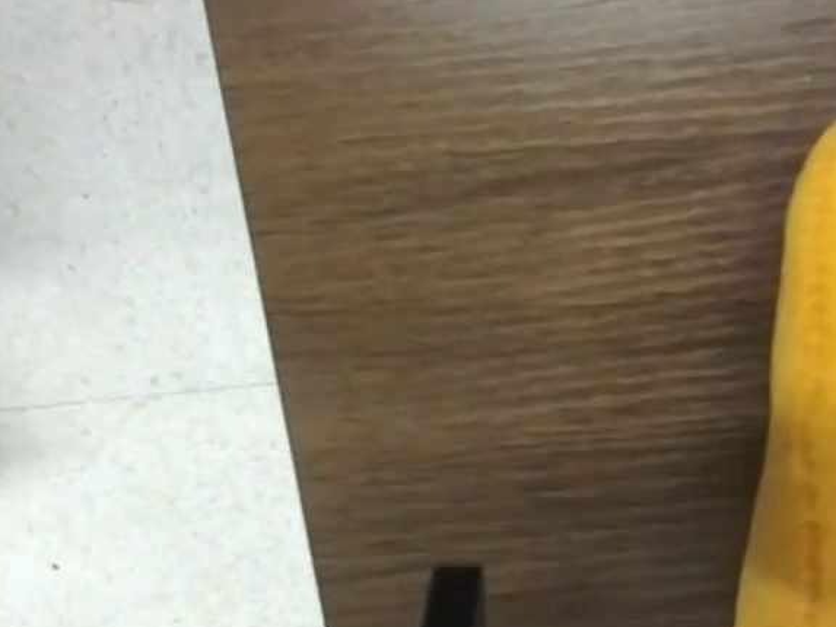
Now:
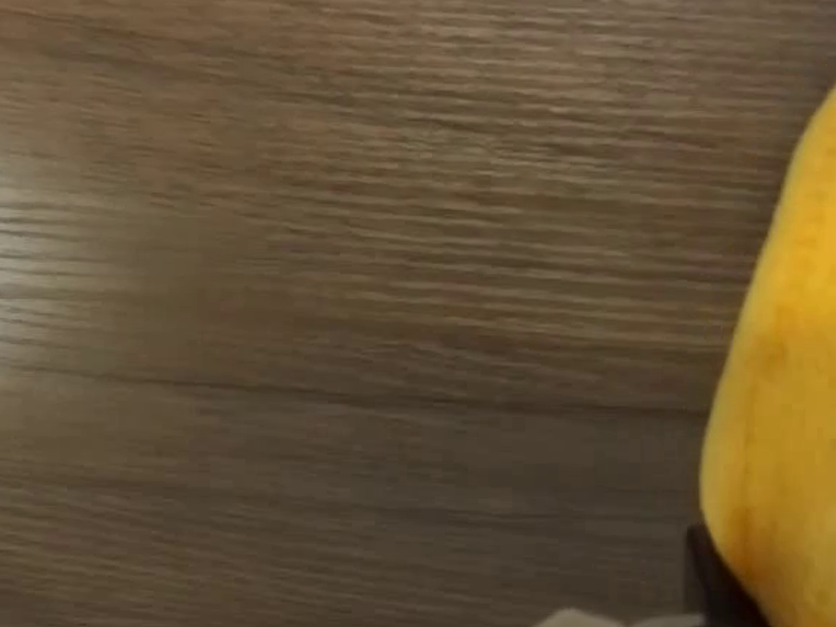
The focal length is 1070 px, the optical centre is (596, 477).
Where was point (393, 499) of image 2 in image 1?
out of view
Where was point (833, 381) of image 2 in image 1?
moved
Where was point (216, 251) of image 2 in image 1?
out of view
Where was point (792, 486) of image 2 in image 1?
moved
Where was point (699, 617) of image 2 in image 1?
on the gripper
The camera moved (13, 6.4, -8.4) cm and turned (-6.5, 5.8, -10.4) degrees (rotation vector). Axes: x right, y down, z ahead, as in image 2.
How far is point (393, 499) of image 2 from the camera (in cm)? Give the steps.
Same point in image 1: out of view, so can't triangulate
Depth by eye ~ 30.8 cm
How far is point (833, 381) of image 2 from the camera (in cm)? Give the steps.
Same point in image 1: it moved, so can't triangulate
Depth by eye ~ 13.2 cm
